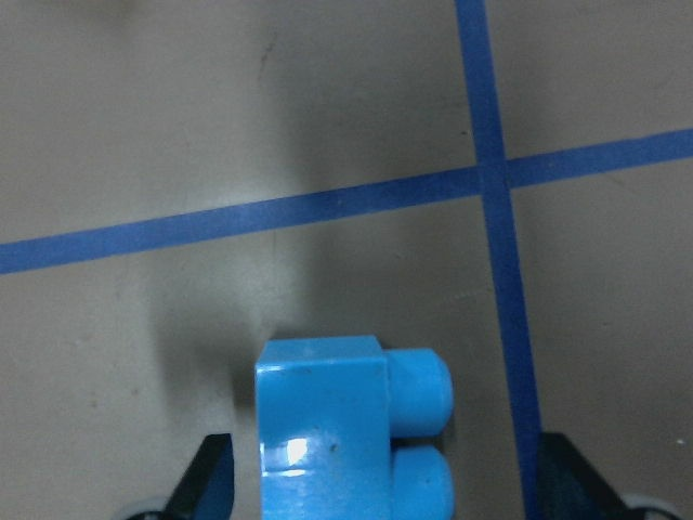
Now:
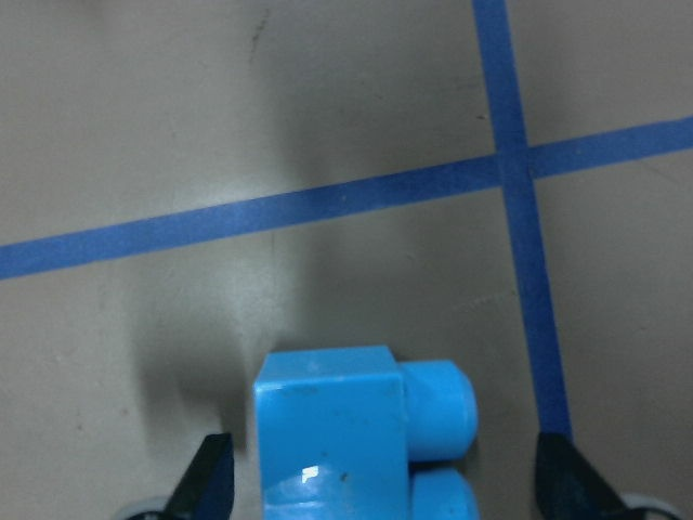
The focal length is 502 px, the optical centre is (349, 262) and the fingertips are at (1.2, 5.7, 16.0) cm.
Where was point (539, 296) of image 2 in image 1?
[513, 293]
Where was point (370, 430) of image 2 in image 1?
[357, 407]
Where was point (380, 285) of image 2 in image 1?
[370, 281]
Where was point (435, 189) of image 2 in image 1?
[422, 195]
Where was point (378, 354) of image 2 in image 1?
[366, 342]
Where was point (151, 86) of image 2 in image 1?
[168, 99]
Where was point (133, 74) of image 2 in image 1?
[153, 88]
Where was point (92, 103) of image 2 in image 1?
[115, 113]
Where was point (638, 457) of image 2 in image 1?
[601, 441]
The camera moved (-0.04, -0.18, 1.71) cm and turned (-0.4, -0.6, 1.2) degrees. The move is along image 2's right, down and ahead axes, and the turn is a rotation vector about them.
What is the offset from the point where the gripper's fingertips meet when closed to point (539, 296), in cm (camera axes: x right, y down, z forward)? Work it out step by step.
Same point in image 1: (513, 293)
Lens distortion: small
Corrected for the turn = (513, 293) rotated by (0.4, 0.6, -1.2) degrees = (519, 286)
Disparity in x = 519 - 539 = -20 px
Pixels from centre = 519 - 349 = 170 px
Depth = (focal length * move right - pixels from centre * move ahead) / disparity = (502 * (-0.04) - 170 * 1.71) / (-20) = (-20.08 - 290.7) / (-20) = -310.78 / (-20) = 15.5 cm
Right of the camera = (x - centre x) * depth / focal length = (539 - 349) * 15.5 / 502 = 5.9 cm
Down from the camera = (y - centre y) * depth / focal length = (296 - 262) * 15.5 / 502 = 1.0 cm
Offset = (right, down, depth) - fingertips = (5.9, 1.0, 15.5) - (1.2, 5.7, 16.0) = (4.7, -4.7, -0.5) cm
Is that point where the fingertips would close? no
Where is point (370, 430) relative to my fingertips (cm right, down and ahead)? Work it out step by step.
Same point in image 1: (357, 407)
Lens distortion: small
Corrected for the turn = (357, 407) rotated by (0.4, 0.6, -1.2) degrees = (365, 403)
Disparity in y = 403 - 430 = -27 px
Pixels from centre = 403 - 262 = 141 px
Depth = (focal length * move down - pixels from centre * move ahead) / disparity = (502 * (-0.18) - 141 * 1.71) / (-27) = (-90.36 - 241.11) / (-27) = -331.47 / (-27) = 12.3 cm
Right of the camera = (x - centre x) * depth / focal length = (370 - 349) * 12.3 / 502 = 0.5 cm
Down from the camera = (y - centre y) * depth / focal length = (430 - 262) * 12.3 / 502 = 4.1 cm
Offset = (right, down, depth) - fingertips = (0.5, 4.1, 12.3) - (1.2, 5.7, 16.0) = (-0.7, -1.6, -3.7) cm
Is that point where the fingertips would close? no
